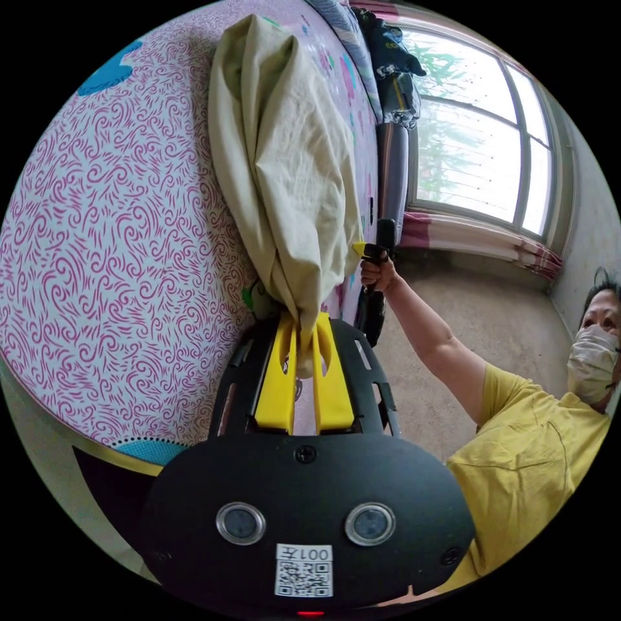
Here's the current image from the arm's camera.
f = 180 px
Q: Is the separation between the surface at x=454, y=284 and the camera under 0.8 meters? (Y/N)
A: N
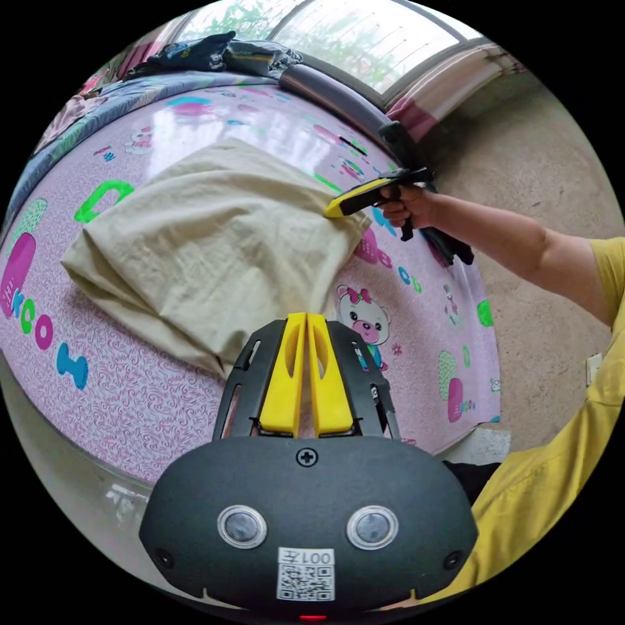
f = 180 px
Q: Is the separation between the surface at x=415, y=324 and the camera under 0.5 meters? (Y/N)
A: Y
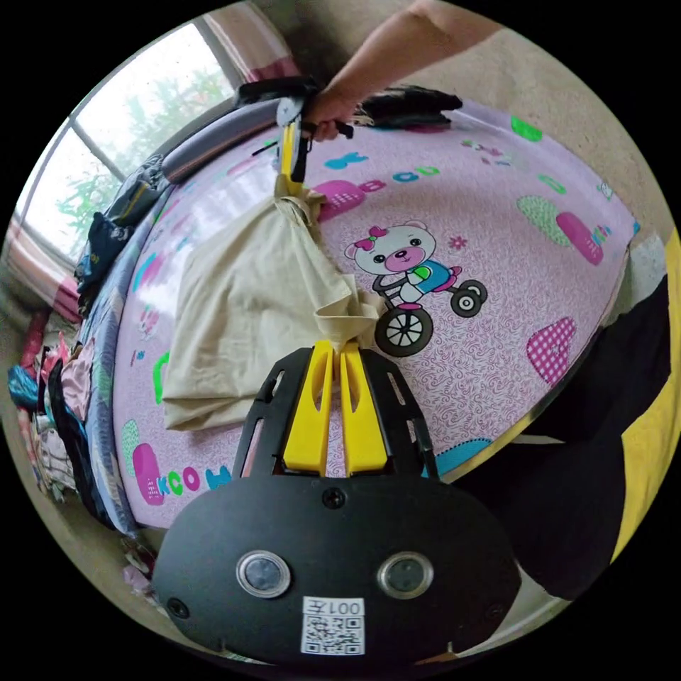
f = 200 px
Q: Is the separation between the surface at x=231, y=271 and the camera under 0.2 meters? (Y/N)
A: N
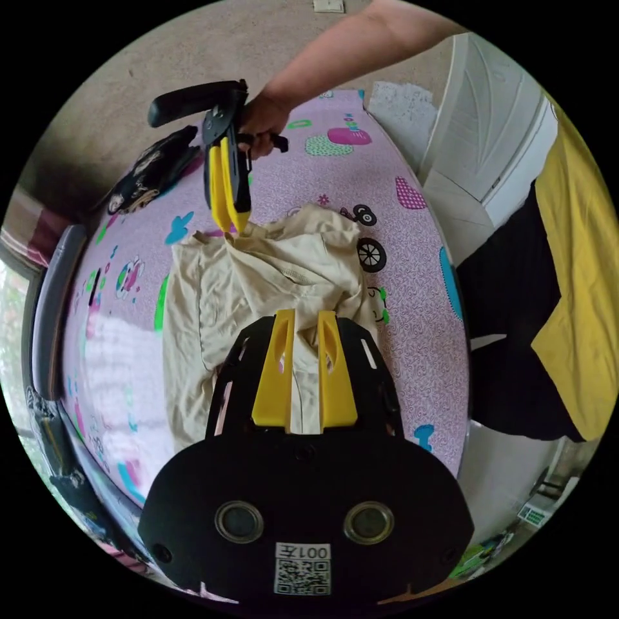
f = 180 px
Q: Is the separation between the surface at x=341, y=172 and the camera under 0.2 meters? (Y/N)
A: N
